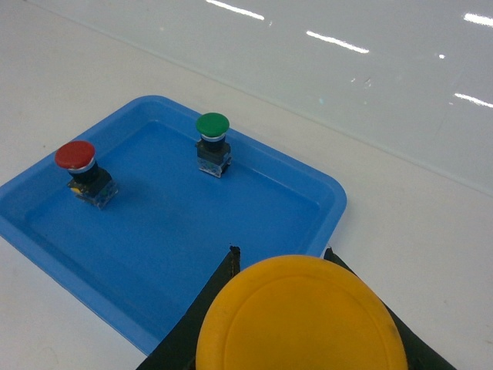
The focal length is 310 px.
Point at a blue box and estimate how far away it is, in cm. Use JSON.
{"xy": [323, 201], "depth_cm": 37.4}
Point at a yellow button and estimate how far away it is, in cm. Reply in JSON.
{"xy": [301, 316], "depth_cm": 6.4}
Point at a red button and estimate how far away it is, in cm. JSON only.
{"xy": [79, 164], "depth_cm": 30.6}
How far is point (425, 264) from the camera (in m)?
0.347
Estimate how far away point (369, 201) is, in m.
0.396
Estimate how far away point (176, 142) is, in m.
0.434
